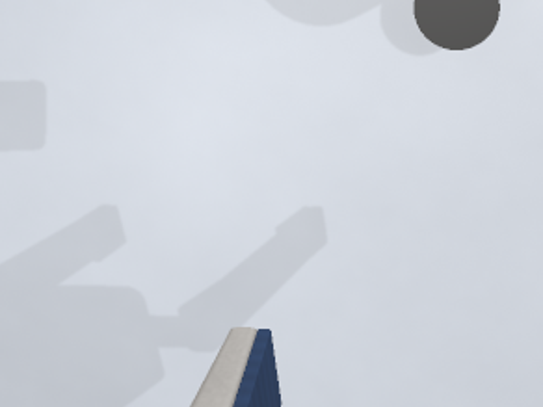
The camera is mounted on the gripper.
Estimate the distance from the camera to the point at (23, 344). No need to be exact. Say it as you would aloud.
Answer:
three hundred ninety millimetres
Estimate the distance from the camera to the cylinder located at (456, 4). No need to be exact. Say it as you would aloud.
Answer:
two hundred twenty-two millimetres
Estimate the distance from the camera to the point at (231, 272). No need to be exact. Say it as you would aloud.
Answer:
three hundred thirty-five millimetres
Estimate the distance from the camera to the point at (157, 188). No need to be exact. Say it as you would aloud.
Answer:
three hundred twenty-three millimetres
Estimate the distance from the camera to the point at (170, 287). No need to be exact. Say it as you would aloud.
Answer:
three hundred forty-nine millimetres
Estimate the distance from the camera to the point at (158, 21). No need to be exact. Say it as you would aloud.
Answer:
two hundred eighty-four millimetres
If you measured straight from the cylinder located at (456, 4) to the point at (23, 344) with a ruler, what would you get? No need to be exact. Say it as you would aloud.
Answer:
two hundred ninety millimetres
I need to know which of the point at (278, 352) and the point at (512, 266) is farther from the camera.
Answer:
the point at (278, 352)
